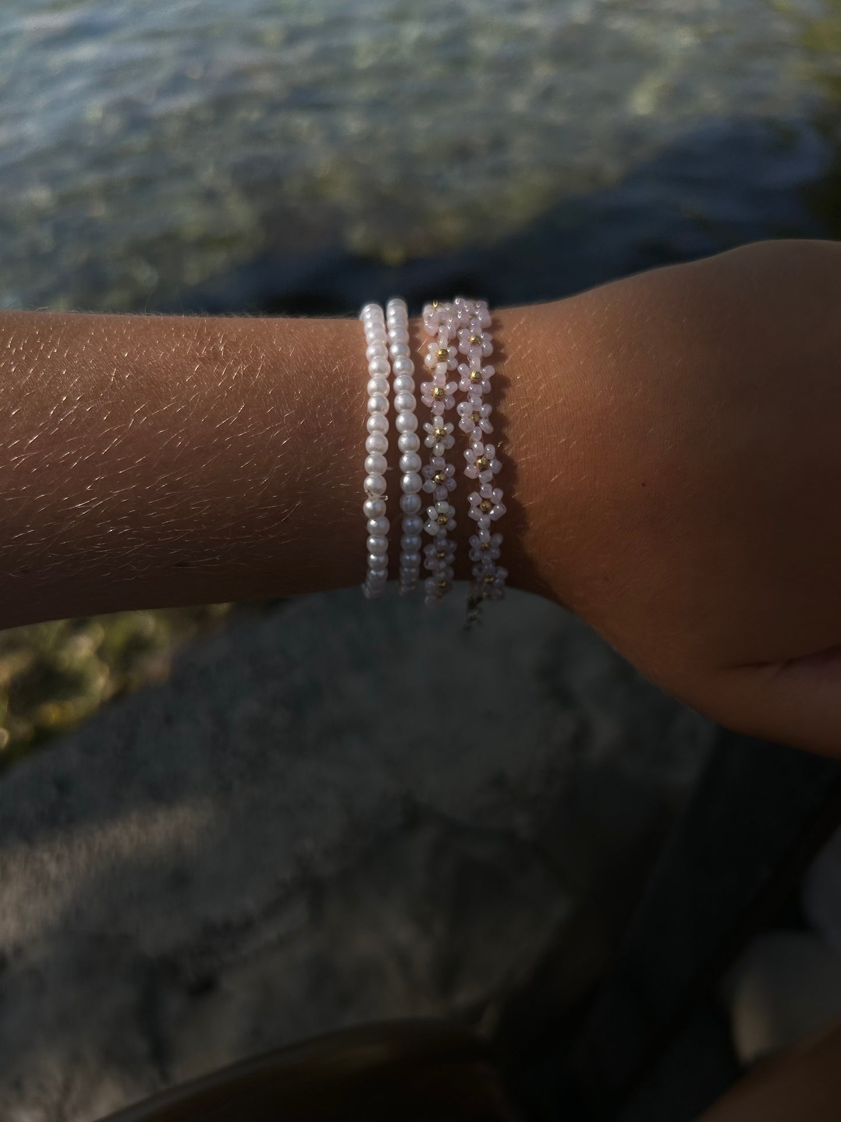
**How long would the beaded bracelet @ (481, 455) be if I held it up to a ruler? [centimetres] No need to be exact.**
Around 6 cm.

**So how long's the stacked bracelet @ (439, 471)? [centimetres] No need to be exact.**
Around 5 cm.

